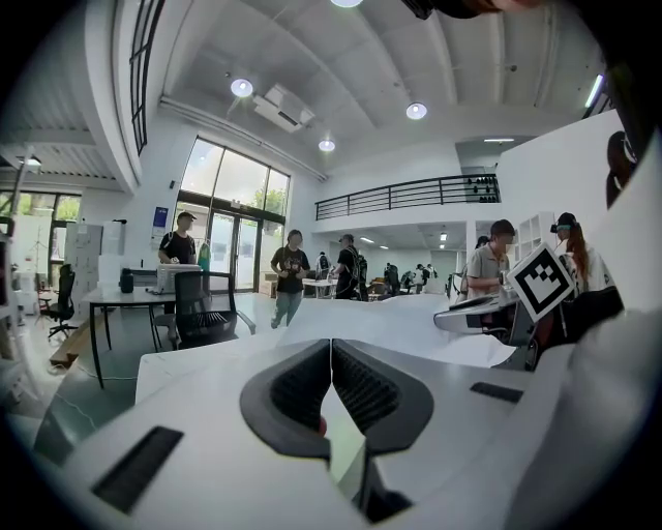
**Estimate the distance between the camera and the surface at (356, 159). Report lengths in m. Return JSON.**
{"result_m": 5.97}

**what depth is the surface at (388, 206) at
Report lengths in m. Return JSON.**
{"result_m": 5.17}

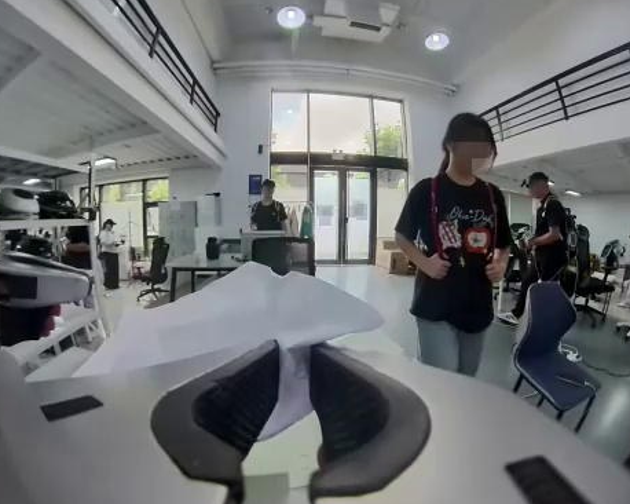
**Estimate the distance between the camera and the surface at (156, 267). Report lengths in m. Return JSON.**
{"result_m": 3.55}

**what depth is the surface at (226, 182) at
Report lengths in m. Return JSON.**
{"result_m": 4.92}

